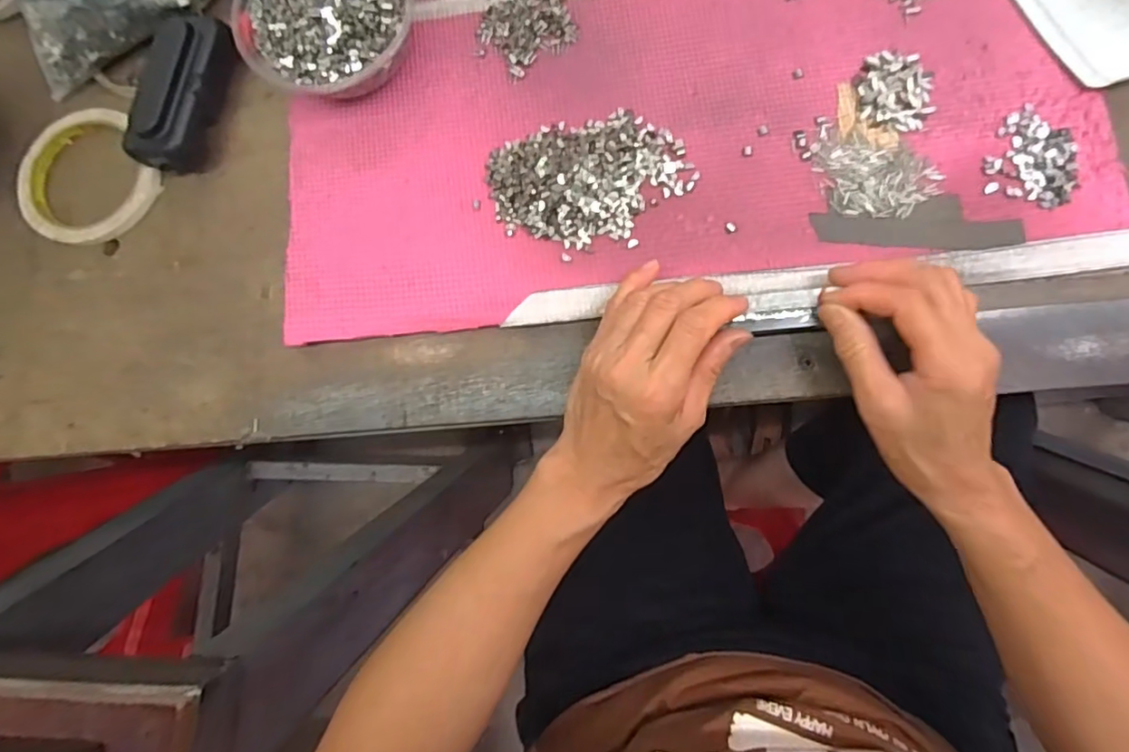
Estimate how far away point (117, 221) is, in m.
0.414
